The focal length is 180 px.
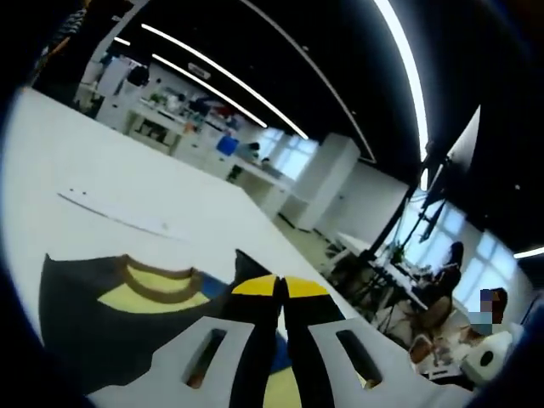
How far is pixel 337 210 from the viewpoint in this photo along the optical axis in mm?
4810

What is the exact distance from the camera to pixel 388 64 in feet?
5.061

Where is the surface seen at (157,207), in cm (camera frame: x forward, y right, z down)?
(35.1, -28.4, 1.9)

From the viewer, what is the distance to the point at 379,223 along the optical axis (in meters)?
3.995

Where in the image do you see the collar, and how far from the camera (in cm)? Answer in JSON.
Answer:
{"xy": [157, 280], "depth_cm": 19.2}

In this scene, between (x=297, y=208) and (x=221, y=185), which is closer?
(x=221, y=185)

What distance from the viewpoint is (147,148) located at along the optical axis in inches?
24.74

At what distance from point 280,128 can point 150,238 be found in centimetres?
598.2

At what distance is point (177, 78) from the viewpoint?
4115mm

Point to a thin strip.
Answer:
(111,212)

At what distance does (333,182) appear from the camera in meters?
4.360

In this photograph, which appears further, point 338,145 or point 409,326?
point 338,145

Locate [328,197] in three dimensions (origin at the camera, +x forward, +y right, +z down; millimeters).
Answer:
(4480, 1246, -52)

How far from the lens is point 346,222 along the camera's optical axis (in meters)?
4.519

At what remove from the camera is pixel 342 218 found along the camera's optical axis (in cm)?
462.2

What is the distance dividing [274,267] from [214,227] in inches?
7.44

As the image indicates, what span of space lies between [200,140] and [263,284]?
230.4cm

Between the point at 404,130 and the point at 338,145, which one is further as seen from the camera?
the point at 338,145

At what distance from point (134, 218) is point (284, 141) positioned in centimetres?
571.3
